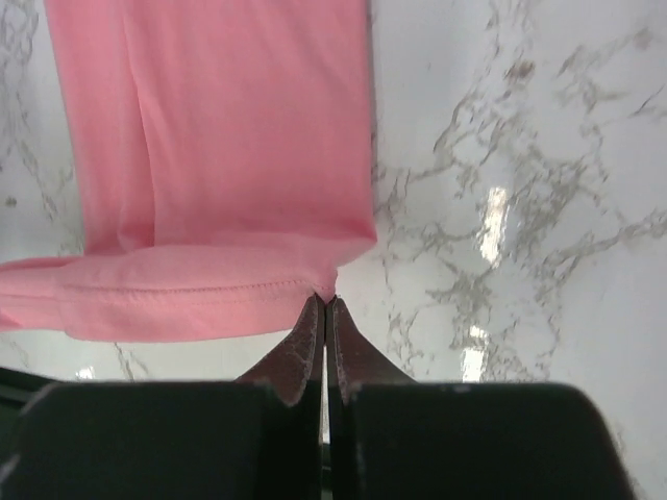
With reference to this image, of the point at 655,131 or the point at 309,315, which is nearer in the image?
the point at 309,315

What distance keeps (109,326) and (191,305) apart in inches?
1.68

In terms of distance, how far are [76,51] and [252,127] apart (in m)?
0.12

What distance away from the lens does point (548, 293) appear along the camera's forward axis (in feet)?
0.69

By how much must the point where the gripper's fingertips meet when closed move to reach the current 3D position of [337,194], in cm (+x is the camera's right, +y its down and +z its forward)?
(0.5, -5.2, 7.4)

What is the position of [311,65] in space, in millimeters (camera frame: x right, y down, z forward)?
(-11, -97, 212)

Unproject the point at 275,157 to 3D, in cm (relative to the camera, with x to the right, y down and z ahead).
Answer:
(-3.1, -5.2, 22.7)

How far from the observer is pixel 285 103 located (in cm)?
21.9

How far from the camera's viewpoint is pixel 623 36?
17.8 centimetres

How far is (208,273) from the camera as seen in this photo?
15.7 cm

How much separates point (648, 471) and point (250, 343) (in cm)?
23.5

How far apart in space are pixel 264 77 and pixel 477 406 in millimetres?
219

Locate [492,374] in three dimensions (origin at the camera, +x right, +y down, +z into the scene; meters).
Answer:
(0.090, 0.069, 0.228)

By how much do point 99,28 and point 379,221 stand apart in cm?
20.1

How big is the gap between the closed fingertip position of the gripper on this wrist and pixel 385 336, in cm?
10.1

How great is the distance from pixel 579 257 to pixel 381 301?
0.10m

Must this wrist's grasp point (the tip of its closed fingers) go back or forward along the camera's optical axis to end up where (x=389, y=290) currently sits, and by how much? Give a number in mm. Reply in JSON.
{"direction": "forward", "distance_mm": 83}

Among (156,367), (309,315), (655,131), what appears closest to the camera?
(309,315)

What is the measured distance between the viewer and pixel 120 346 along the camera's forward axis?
0.29 metres

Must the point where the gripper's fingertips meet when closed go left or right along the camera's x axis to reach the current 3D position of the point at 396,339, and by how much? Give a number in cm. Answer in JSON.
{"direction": "right", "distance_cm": 4.0}

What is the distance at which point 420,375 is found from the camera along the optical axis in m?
0.24

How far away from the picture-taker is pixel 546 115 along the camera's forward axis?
192 mm

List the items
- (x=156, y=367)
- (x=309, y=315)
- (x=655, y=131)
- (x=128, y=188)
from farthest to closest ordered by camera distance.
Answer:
(x=156, y=367) → (x=128, y=188) → (x=655, y=131) → (x=309, y=315)

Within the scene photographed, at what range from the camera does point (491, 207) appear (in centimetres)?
20.8

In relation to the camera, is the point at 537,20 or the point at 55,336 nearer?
the point at 537,20

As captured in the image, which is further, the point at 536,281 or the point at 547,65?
the point at 536,281

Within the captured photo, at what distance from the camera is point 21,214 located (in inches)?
11.46
